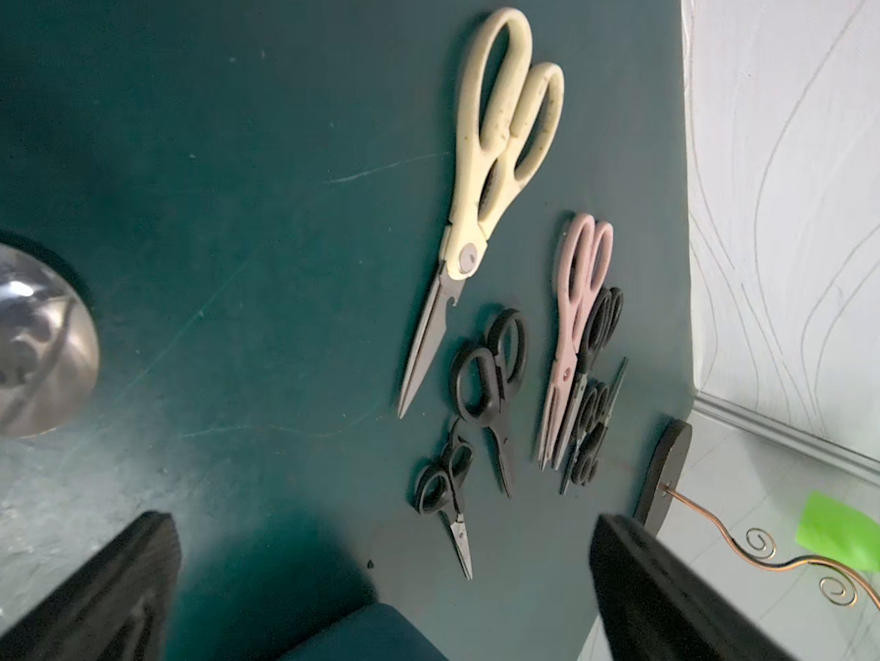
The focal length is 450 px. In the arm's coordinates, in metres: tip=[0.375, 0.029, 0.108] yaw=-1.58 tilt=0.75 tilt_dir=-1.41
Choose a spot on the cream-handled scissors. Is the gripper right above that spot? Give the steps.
Cream-handled scissors: at (494, 175)
Going straight down, the gripper lands at: (206, 367)
Offset right in the image ≈ 0.157 m
Offset up in the image ≈ 0.049 m
Image right, in the arm's axes = (cos(yaw), sin(yaw)) = (cos(-1.58), sin(-1.58)) = (-0.009, -1.000)
Image up, in the arm's axes = (-sin(yaw), cos(yaw)) = (1.000, -0.009)
Move = offset right * image right + offset up * image up = 0.157 * (-0.009, -1.000) + 0.049 * (1.000, -0.009) = (0.048, -0.157) m
Target = tip + move = (0.375, 0.029) + (0.048, -0.157) = (0.423, -0.128) m
Length of the move = sqrt(0.048^2 + (-0.157)^2) = 0.164 m
Lined up (within 0.02 m)? 0.164 >= 0.02, so no
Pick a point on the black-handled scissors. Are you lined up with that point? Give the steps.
Black-handled scissors: at (498, 369)
Going straight down, the gripper lands at: (206, 367)
Offset right in the image ≈ 0.175 m
Offset up in the image ≈ -0.065 m
Image right, in the arm's axes = (cos(yaw), sin(yaw)) = (cos(-1.58), sin(-1.58)) = (-0.009, -1.000)
Image up, in the arm's axes = (-sin(yaw), cos(yaw)) = (1.000, -0.009)
Move = offset right * image right + offset up * image up = 0.175 * (-0.009, -1.000) + (-0.065) * (1.000, -0.009) = (-0.067, -0.174) m
Target = tip + move = (0.375, 0.029) + (-0.067, -0.174) = (0.308, -0.145) m
Length of the move = sqrt((-0.067)^2 + (-0.174)^2) = 0.186 m
Lined up (within 0.02 m)? 0.186 >= 0.02, so no
